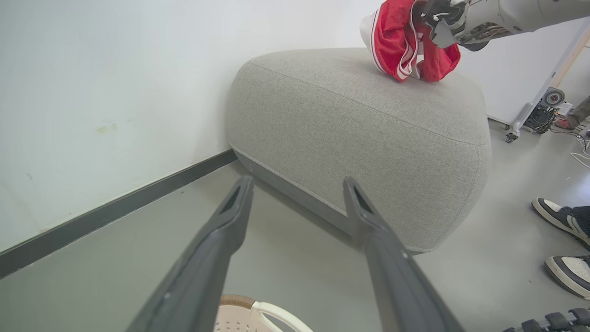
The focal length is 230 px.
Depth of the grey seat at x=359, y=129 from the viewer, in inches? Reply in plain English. Seen from the camera, the grey seat at x=359, y=129 lies at a depth of 15.3 in.
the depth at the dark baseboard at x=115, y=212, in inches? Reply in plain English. The dark baseboard at x=115, y=212 has a depth from the camera of 18.4 in.
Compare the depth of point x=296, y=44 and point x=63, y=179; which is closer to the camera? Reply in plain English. Comparing point x=296, y=44 and point x=63, y=179, the smaller distance from the camera belongs to point x=63, y=179.
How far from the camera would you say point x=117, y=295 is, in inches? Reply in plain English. The photo places point x=117, y=295 at a depth of 14.4 in.
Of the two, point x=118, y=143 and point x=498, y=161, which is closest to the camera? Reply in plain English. Comparing point x=118, y=143 and point x=498, y=161, the smaller distance from the camera belongs to point x=118, y=143.
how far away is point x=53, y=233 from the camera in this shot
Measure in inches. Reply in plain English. The distance between the camera and point x=53, y=233 comes out to 15.0 in.
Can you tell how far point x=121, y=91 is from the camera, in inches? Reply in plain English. The estimated depth of point x=121, y=91 from the camera is 14.9 in.
